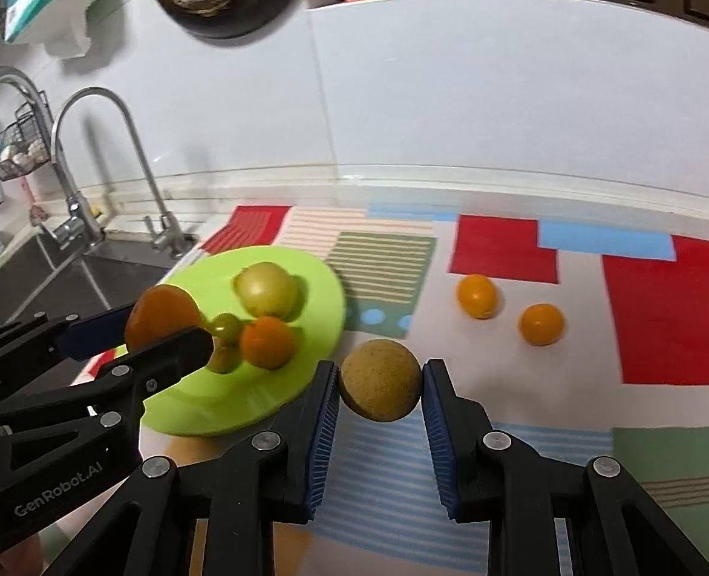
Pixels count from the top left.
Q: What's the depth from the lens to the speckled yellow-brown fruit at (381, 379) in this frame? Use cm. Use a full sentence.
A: From the viewpoint of this photo, the speckled yellow-brown fruit at (381, 379) is 11.0 centimetres away.
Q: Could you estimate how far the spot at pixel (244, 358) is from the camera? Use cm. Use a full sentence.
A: From the viewpoint of this photo, the spot at pixel (244, 358) is 29.1 centimetres away.
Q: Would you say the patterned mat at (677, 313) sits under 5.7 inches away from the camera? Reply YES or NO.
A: NO
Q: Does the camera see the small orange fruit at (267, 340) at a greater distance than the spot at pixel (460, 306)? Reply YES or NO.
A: NO
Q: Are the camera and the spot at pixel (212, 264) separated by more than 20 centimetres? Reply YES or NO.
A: YES
